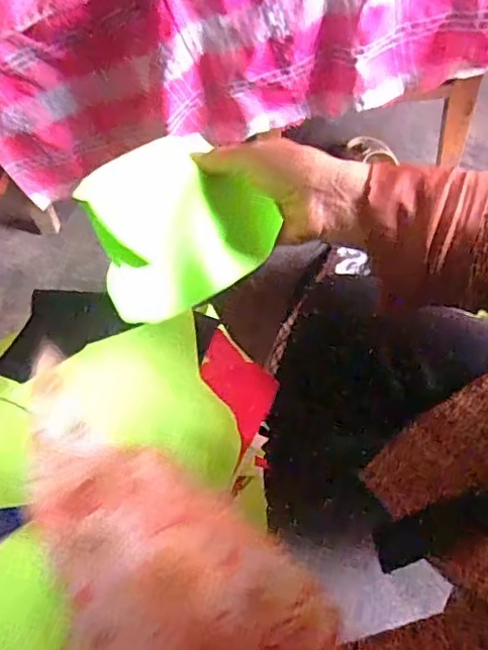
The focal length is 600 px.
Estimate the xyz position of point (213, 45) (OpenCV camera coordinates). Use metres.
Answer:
(-0.040, -0.374, 0.769)

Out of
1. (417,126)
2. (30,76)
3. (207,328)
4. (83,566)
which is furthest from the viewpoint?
(417,126)

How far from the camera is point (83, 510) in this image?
262 millimetres

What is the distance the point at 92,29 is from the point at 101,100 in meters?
0.12

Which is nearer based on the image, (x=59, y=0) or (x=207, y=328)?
(x=207, y=328)

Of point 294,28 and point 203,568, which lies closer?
point 203,568

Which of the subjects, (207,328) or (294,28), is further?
(294,28)

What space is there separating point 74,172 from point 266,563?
89.6 centimetres

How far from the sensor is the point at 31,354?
513mm

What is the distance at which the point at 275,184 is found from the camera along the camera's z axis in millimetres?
399

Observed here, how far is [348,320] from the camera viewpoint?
522 millimetres

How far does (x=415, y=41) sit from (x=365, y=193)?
1.643 ft

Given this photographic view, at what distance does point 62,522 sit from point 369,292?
0.33m

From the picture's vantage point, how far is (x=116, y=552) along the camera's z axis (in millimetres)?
253

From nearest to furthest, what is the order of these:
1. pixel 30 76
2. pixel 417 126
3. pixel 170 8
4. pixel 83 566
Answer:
pixel 83 566, pixel 170 8, pixel 30 76, pixel 417 126

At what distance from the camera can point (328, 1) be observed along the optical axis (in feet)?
2.34

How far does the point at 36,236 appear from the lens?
1178 millimetres

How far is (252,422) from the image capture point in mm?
517

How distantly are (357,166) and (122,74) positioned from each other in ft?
2.09

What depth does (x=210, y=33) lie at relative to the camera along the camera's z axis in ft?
2.48

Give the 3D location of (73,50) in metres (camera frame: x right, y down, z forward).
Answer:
(-0.252, -0.408, 0.858)

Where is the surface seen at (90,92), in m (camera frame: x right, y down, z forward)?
(-0.240, -0.368, 0.916)

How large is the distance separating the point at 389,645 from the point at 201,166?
344 mm
